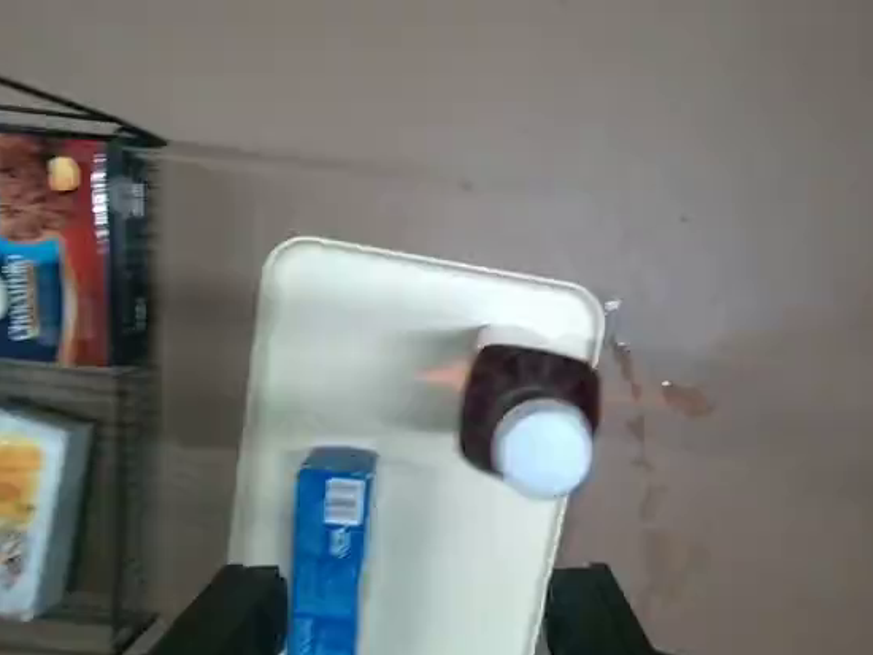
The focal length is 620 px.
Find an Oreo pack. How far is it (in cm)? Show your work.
Pixel: (329, 563)
Opposite edges: (291, 563), (362, 570)
Apparent span = sqrt((362 - 291)**2 + (570 - 563)**2) = 71 px
Real span ~ 5.3 cm
Distance from the camera = focal length * real span / apparent span = 620 * 5.3 / 71 = 46.3 cm
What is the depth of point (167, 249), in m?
0.478
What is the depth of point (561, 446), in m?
0.249
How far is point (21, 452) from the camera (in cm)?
45.7
